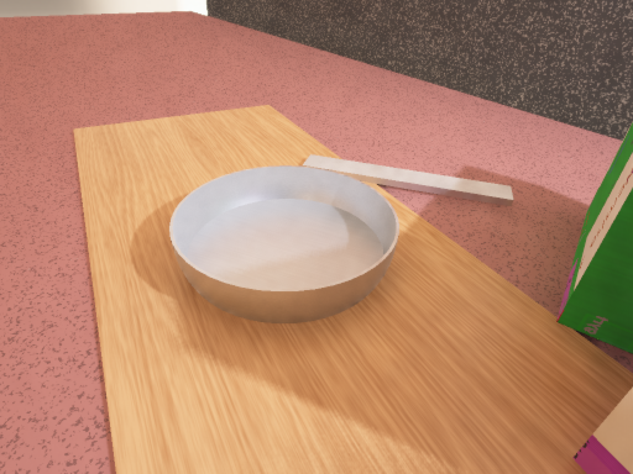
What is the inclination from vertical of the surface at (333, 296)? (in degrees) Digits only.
4
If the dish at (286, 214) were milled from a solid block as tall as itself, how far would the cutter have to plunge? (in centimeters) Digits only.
2.6
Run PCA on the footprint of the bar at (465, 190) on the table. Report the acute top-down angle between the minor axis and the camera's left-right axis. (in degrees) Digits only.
75
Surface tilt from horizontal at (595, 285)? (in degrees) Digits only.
90
